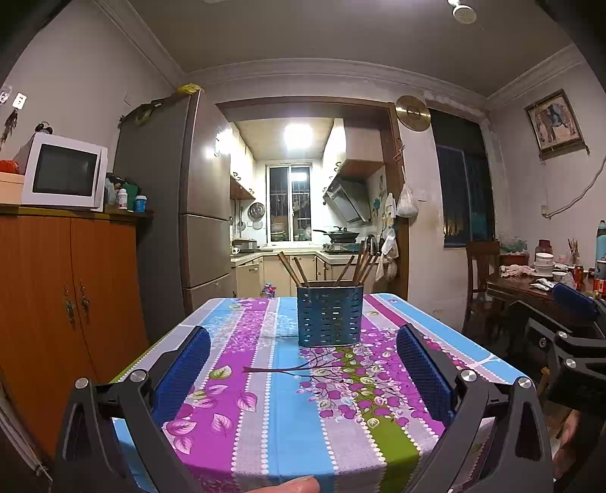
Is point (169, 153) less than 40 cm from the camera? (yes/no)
No
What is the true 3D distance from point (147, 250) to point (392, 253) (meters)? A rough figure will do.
1.66 m
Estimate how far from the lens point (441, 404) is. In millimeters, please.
61 mm
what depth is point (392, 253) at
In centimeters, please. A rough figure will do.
173 cm
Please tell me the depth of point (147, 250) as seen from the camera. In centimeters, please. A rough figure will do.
100 cm
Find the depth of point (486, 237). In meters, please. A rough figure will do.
1.82 m
